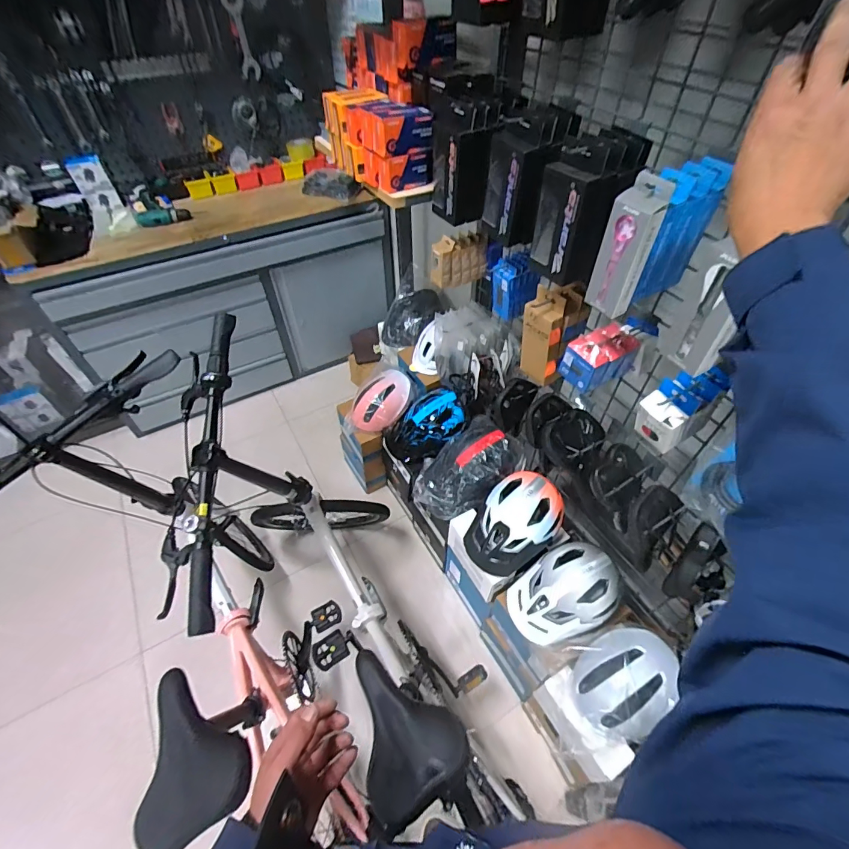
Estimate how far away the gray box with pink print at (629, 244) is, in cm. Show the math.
Endpoints: (654, 173), (598, 312)
Real span ≈ 23.4 cm
Span in the image = √((654 − 598)² + (312 − 173)²) = 150 px
Focal length ≈ 420 px
Depth = focal length × real span ÷ span in the image = 420 × 23.4 ÷ 150 = 65.5 cm
